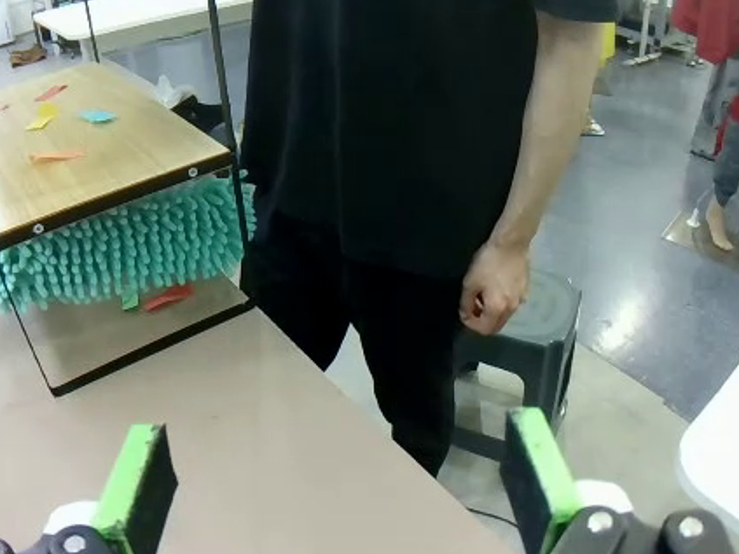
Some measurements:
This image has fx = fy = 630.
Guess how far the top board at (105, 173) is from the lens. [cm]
That's 46.6 cm.
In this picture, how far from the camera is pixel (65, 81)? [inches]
The depth is 26.8 in.
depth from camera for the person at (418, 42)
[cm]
Its depth is about 55.8 cm.
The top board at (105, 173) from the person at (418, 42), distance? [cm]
It's about 30.5 cm.
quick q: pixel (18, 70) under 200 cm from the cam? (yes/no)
No.
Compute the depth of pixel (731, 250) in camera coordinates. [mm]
2157 mm or so.
